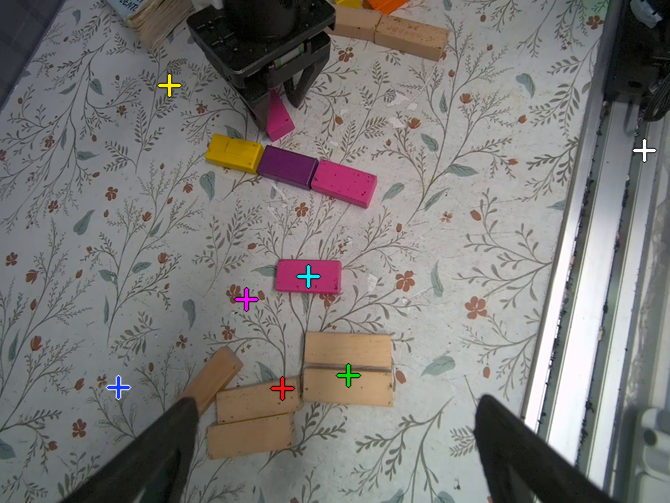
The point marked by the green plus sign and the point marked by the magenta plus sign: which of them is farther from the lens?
the point marked by the magenta plus sign
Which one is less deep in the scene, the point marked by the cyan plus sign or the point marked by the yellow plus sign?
the point marked by the cyan plus sign
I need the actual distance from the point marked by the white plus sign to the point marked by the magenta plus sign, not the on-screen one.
~15.2 inches
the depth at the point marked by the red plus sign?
~9.6 inches
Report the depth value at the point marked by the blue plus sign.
~11.0 inches
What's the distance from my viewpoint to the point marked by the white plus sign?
~9.9 inches
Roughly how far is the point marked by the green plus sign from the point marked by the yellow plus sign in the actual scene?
~15.1 inches
